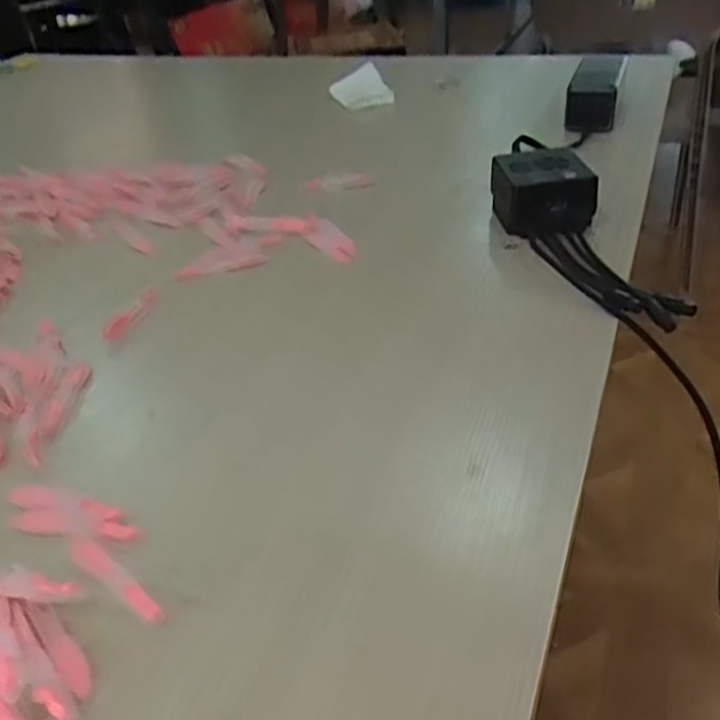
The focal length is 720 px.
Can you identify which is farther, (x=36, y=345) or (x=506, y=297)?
(x=506, y=297)

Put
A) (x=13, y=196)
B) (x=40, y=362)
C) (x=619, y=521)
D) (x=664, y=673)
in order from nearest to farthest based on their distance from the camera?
(x=40, y=362) → (x=13, y=196) → (x=664, y=673) → (x=619, y=521)

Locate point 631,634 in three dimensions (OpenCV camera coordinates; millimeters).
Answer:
(396, 401, 1058)

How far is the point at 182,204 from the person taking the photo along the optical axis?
0.76 meters

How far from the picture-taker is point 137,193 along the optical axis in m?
0.78

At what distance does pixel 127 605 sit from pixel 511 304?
0.39 m

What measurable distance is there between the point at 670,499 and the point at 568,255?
2.497ft

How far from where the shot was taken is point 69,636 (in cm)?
33.8

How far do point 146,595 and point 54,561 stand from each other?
2.48 inches

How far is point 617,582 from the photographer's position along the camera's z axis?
3.665 ft

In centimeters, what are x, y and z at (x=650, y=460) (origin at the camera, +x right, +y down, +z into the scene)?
(52.6, 18.1, 131.0)

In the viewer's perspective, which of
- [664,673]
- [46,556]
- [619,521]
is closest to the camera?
[46,556]

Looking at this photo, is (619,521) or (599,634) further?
(619,521)

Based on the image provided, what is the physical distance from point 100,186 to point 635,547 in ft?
3.09

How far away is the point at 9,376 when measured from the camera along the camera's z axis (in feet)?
1.69

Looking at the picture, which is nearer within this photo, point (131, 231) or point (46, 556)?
point (46, 556)

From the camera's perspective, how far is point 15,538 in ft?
1.29

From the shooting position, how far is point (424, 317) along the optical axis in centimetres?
61.7

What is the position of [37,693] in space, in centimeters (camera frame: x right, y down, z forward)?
(-13.7, 14.2, 30.9)

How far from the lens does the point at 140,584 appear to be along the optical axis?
0.35 m

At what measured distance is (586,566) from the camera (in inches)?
45.35

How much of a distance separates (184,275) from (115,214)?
15.6 cm

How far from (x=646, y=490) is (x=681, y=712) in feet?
1.21
